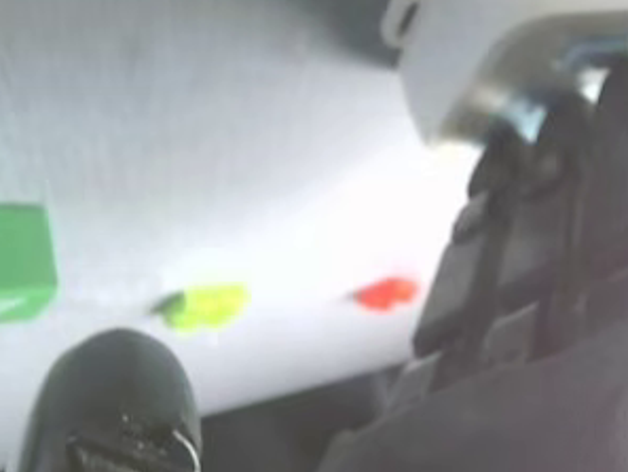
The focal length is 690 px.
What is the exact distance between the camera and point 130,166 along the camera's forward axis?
0.881 feet

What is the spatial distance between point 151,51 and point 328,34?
0.167 ft

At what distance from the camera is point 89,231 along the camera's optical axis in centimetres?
31.3

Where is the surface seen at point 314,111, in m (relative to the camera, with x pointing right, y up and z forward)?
(0.000, 0.046, 0.261)

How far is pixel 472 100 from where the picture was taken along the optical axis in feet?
0.633

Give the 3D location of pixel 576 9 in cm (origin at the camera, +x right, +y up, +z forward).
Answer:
(6.6, 5.8, 16.9)

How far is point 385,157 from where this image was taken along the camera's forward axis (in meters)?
0.318

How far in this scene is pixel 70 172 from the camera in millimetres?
262

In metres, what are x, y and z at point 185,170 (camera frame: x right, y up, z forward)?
(-0.047, 0.025, 0.280)

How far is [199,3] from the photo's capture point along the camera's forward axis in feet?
0.643

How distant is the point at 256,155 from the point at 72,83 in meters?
0.081

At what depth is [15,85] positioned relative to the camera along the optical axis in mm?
212

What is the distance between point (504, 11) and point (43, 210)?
18.0 centimetres

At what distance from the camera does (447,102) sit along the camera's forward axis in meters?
0.199

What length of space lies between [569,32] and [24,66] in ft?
0.476

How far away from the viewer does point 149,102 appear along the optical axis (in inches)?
9.21
